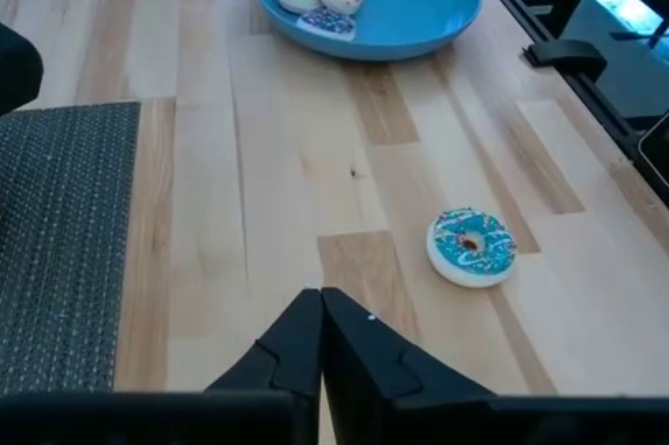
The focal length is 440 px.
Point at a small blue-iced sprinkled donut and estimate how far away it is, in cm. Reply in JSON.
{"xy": [468, 240], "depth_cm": 25.0}
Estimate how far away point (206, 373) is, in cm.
22.0
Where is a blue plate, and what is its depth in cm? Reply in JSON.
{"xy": [414, 15], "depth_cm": 41.2}
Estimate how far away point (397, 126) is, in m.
0.33
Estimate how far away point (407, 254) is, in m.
0.26
